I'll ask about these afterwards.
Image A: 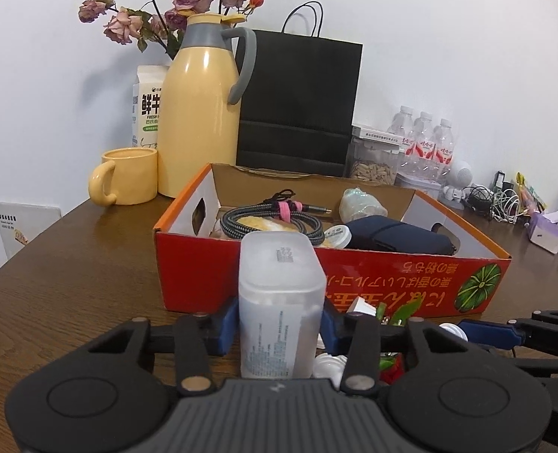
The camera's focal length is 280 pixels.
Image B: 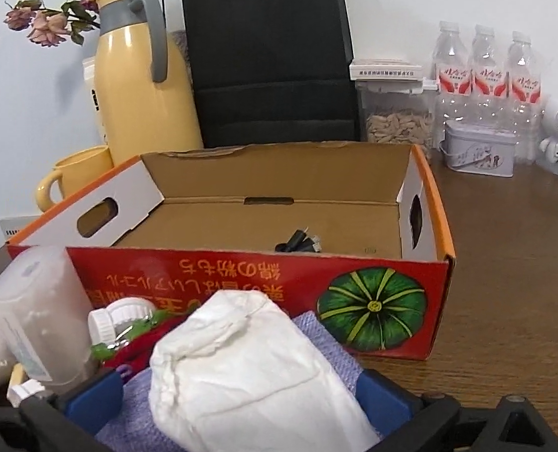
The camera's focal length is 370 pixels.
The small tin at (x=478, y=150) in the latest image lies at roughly 0.46 metres from the camera.
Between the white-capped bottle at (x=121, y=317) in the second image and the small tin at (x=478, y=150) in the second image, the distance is 0.49 metres.
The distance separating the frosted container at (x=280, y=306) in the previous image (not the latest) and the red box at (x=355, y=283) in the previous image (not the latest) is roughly 0.10 metres.
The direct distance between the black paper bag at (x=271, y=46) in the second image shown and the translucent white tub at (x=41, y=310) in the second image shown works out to 0.48 metres.
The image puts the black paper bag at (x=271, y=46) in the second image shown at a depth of 0.51 metres.
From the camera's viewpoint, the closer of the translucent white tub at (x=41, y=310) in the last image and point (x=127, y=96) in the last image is the translucent white tub at (x=41, y=310) in the last image.
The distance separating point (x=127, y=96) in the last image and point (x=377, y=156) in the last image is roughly 0.33 metres.
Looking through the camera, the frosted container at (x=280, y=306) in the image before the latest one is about 0.11 metres away.
